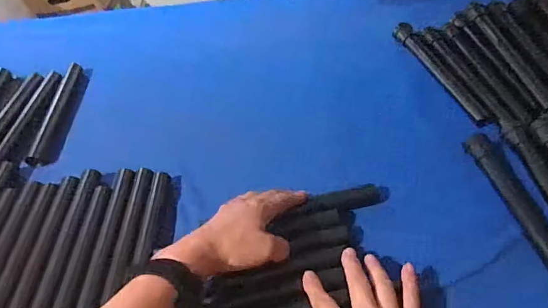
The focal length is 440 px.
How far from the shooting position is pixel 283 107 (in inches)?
29.71

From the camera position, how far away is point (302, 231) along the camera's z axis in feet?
1.72

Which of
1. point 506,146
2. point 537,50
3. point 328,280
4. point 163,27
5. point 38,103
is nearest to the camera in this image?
point 328,280

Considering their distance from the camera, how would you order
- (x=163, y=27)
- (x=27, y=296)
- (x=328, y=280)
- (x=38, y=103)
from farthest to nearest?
1. (x=163, y=27)
2. (x=38, y=103)
3. (x=27, y=296)
4. (x=328, y=280)

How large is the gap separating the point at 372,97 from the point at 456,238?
0.960 feet

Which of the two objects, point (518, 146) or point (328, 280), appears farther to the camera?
point (518, 146)

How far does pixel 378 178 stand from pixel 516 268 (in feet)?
0.66

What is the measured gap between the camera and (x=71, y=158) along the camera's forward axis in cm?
69.2

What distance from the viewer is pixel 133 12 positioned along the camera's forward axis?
99.3cm

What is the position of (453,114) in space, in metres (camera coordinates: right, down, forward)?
(0.266, -0.058, 0.636)

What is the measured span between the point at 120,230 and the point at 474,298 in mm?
418

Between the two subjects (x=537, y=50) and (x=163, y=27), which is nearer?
(x=537, y=50)

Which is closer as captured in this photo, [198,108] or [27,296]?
[27,296]

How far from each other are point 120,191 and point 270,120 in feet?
0.86

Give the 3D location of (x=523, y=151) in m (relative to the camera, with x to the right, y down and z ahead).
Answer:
(0.329, -0.004, 0.562)

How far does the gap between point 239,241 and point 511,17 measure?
590 millimetres

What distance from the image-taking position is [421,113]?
663 millimetres

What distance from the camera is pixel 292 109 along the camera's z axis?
751 mm

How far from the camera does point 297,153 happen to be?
0.68 metres

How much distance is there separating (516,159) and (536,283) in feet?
0.58

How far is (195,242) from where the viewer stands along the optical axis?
42.8 centimetres

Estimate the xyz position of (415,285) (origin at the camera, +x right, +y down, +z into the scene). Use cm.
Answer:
(14.5, 13.4, 44.7)

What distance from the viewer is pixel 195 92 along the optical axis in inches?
31.03
